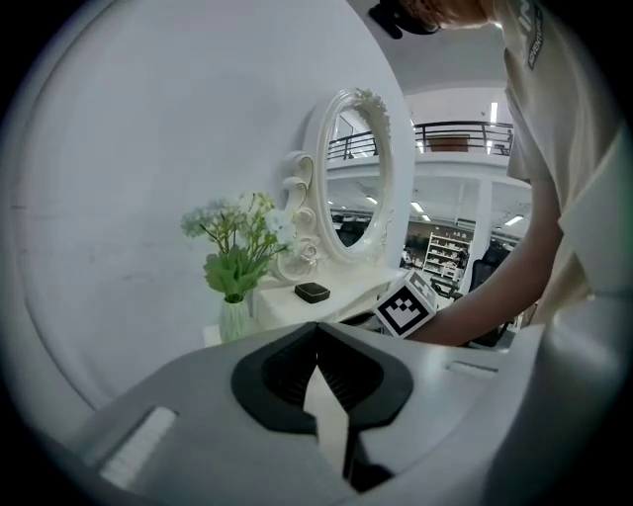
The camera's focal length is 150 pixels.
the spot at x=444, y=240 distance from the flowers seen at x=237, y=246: 599.7 centimeters.
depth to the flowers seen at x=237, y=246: 19.9 centimeters.
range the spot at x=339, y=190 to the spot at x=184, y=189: 46.1 centimeters.
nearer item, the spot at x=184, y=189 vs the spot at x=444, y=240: The spot at x=184, y=189.
